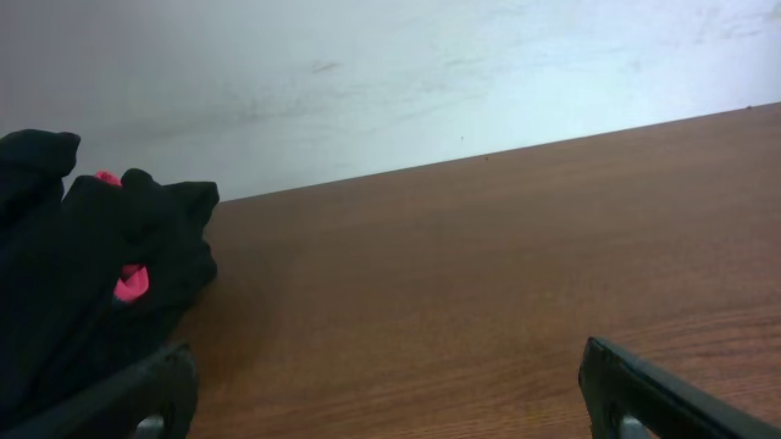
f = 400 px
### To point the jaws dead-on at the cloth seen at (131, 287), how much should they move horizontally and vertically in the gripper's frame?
Left: 7.8 inches, down: 4.1 inches

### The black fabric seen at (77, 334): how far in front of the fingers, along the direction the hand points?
4.5 inches

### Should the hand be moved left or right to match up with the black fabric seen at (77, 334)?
Left

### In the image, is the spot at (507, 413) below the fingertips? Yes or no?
Yes

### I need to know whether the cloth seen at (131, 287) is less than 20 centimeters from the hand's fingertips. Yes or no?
No

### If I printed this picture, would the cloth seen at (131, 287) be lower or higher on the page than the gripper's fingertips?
Higher

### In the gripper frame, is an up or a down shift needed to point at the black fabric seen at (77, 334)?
Down

